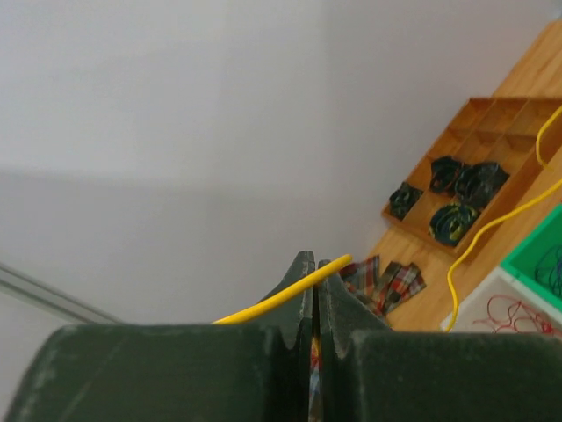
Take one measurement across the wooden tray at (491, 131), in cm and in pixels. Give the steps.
Actual size ≈ 35.0 cm
Edges: (423, 240), (532, 99)
Apparent size = √((532 - 423)² + (240 - 99)²) = 178 px
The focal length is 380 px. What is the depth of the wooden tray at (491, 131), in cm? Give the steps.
Depth = focal length × actual size / apparent size = 380 × 35.0 / 178 = 74.7 cm
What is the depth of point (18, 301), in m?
0.643
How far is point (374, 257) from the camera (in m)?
0.867
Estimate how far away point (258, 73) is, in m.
0.709
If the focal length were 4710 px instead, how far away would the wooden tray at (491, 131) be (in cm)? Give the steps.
Depth = focal length × actual size / apparent size = 4710 × 35.0 / 178 = 926.1 cm
